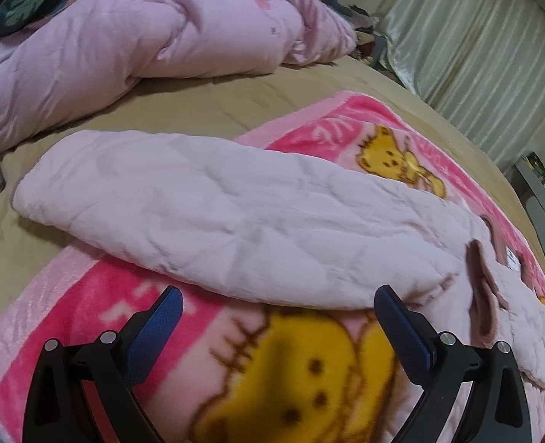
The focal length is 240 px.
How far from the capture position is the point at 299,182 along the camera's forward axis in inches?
8.45

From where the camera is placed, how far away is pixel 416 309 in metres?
0.18

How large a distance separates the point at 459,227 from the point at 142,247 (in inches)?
14.45

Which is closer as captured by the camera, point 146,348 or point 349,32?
point 146,348

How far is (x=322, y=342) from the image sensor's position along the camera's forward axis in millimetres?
158

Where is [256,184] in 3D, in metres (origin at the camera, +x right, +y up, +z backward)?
(-0.014, 0.031, -0.199)

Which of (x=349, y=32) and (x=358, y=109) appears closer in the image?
(x=358, y=109)

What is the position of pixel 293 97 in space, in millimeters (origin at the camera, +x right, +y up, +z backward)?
(42, 258, -441)

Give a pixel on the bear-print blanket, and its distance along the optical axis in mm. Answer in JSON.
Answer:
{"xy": [296, 382], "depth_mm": 134}

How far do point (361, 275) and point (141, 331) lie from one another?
0.481 feet

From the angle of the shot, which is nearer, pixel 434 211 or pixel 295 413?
pixel 295 413

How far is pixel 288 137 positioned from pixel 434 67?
241.0cm

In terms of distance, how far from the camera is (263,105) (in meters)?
0.38

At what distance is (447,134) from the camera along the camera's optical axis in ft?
2.54

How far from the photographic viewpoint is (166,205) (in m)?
0.16

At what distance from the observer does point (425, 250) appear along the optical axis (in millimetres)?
199

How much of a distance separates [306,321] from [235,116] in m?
0.30

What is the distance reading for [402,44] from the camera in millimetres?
1572
